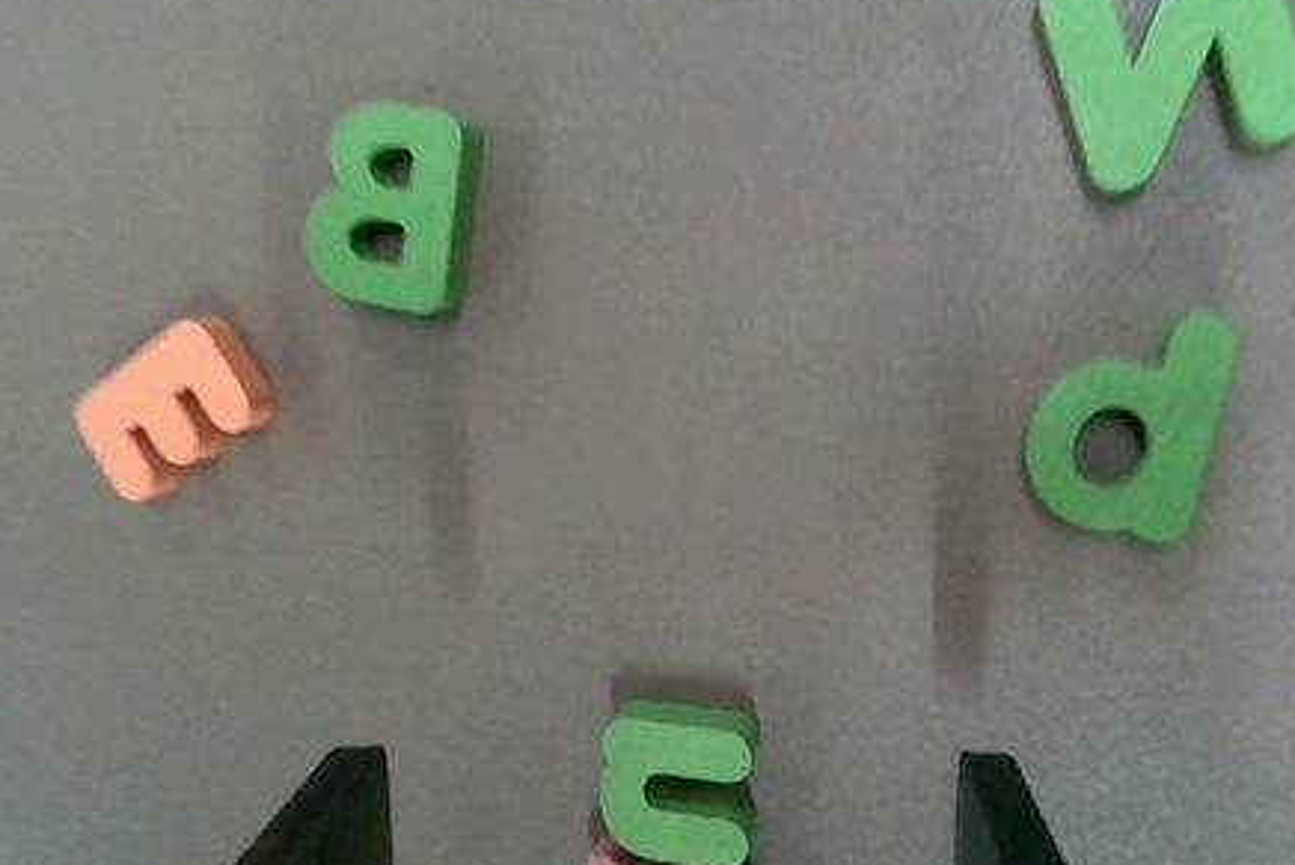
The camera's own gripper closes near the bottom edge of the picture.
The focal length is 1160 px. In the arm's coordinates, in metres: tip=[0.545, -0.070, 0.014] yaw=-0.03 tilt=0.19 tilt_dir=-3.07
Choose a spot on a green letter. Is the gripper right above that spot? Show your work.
Green letter: pixel (675, 777)
Where the gripper would land: (696, 784)
Offset right in the image: about -0.005 m
Offset up in the image: about -0.003 m
Image right, in the arm's axes = (cos(yaw), sin(yaw)) = (cos(-0.03), sin(-0.03)) = (1.000, -0.030)
Image up, in the arm's axes = (-sin(yaw), cos(yaw)) = (0.030, 1.000)
Move = offset right * image right + offset up * image up = -0.005 * (1.000, -0.030) + (-0.003) * (0.030, 1.000) = (-0.005, -0.003) m
Goal = tip + move = (0.545, -0.070) + (-0.005, -0.003) = (0.540, -0.073) m
Length of the move = sqrt((-0.005)^2 + (-0.003)^2) = 0.006 m
Lined up (within 0.02 m)? 0.006 < 0.02, so yes
